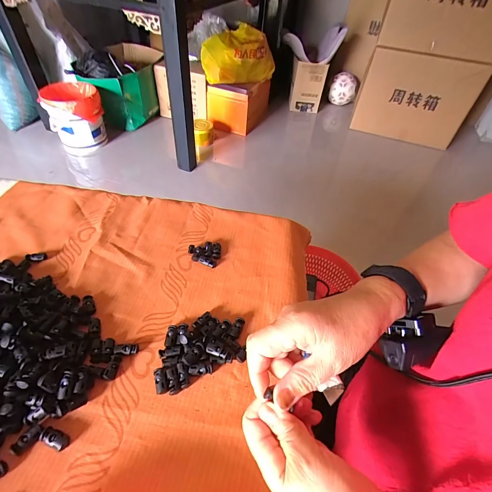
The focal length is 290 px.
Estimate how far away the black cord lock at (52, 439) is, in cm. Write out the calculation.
Opposite edges: (41, 431), (68, 445)
Real size ≈ 3.1 cm
Apparent size = √((68 − 41)² + (445 − 431)²) = 30 px
Depth = focal length × real size ÷ apparent size = 290 × 3.1 ÷ 30 = 30.0 cm
